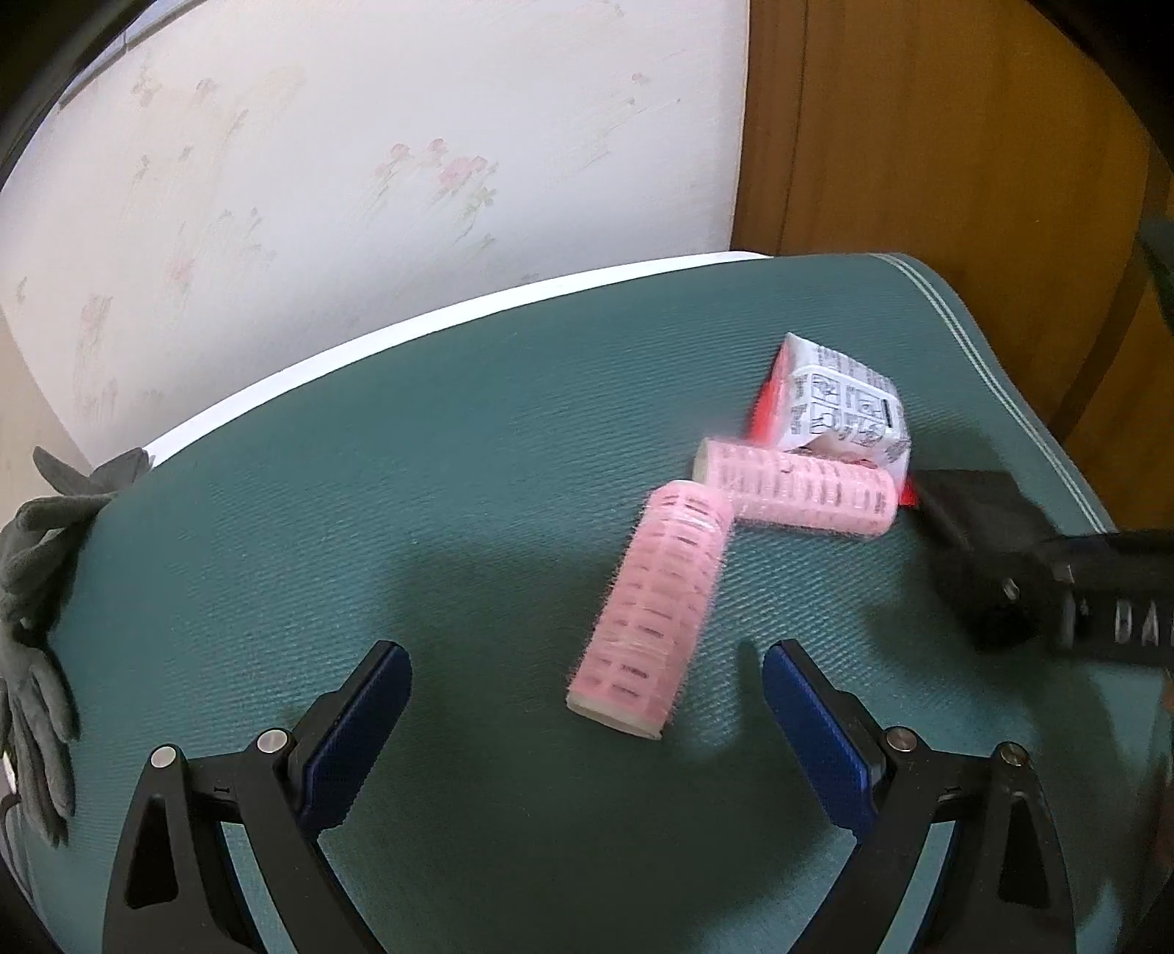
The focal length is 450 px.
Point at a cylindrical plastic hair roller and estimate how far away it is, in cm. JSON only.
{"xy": [629, 677], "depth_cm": 10.6}
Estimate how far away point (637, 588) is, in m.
0.118
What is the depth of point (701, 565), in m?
0.122
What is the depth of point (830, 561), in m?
0.144
